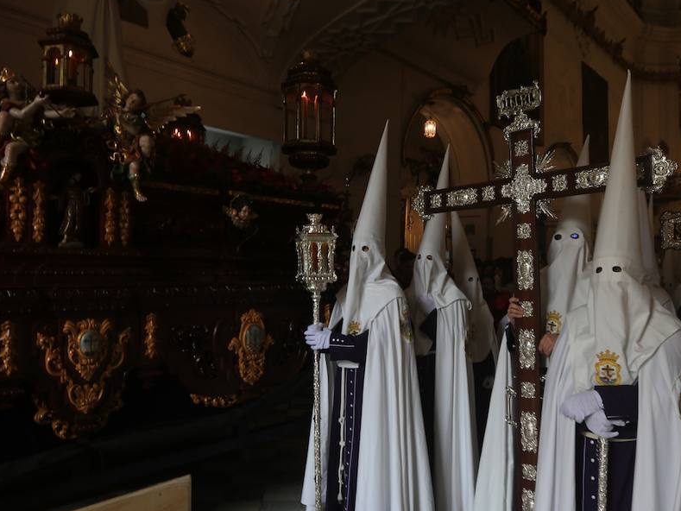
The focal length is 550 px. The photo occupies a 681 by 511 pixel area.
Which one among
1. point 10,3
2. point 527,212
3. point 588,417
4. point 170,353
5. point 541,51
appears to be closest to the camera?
point 588,417

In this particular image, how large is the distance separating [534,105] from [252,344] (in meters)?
2.64

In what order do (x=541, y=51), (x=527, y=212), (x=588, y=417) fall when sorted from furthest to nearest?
(x=541, y=51)
(x=527, y=212)
(x=588, y=417)

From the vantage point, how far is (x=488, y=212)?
11.4m

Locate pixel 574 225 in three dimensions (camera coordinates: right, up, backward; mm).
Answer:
(1451, 182, -3290)

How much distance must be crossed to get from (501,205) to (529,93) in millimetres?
685

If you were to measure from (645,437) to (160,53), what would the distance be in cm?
676

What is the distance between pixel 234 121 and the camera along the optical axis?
7.76 metres

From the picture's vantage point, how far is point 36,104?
310cm

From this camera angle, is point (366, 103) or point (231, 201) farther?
point (366, 103)

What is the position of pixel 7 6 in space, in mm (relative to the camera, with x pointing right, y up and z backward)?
(-3224, 2421, -5754)

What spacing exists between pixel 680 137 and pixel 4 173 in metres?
21.1

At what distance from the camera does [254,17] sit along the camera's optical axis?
755cm

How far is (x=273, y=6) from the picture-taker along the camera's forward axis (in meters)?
7.25

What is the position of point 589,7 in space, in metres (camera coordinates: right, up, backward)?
(6.64, 6.56, -14.33)

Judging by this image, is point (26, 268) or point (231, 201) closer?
point (26, 268)

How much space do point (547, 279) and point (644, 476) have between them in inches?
61.2

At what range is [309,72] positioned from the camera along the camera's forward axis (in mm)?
5072

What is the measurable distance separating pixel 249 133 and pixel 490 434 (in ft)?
18.3

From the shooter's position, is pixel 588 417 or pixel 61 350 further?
pixel 61 350

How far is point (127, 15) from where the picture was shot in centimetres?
645

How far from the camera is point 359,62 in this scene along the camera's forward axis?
9269mm

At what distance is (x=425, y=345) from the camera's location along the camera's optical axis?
4.37 m
